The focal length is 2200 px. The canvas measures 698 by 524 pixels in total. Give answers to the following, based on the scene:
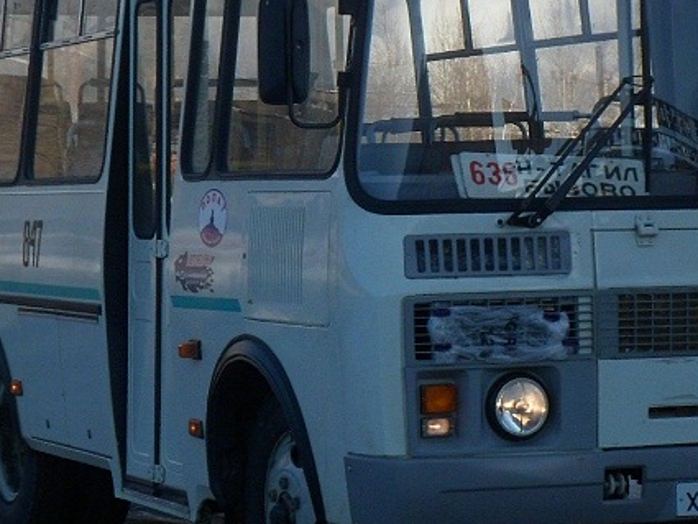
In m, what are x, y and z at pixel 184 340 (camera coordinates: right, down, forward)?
(-0.67, 0.32, 8.99)

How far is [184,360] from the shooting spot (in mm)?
8979

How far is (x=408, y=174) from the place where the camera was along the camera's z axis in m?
7.42

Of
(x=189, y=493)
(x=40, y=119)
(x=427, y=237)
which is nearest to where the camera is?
(x=427, y=237)

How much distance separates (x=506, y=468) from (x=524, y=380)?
300mm

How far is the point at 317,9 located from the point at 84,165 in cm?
261

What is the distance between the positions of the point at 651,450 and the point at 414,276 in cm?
99

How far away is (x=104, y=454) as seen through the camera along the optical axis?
9.94 m

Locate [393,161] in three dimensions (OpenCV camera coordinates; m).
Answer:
(0.15, -0.34, 7.44)

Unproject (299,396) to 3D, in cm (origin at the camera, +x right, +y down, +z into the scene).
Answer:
(-17, 48, 783)

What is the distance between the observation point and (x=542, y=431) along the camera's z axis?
7.31 metres

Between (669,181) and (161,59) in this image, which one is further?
(161,59)

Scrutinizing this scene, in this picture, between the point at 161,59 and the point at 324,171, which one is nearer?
the point at 324,171

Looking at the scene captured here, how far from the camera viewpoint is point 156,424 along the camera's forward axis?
9315 mm

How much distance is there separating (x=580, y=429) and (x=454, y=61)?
1.32 meters

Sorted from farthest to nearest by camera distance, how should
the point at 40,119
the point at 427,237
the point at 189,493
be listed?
the point at 40,119 → the point at 189,493 → the point at 427,237

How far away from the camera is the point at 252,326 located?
824 centimetres

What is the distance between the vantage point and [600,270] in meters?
7.38

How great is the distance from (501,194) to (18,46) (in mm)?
4622

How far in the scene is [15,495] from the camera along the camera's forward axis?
448 inches

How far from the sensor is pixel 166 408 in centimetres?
919

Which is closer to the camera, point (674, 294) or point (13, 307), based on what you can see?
point (674, 294)

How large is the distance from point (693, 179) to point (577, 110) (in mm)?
476
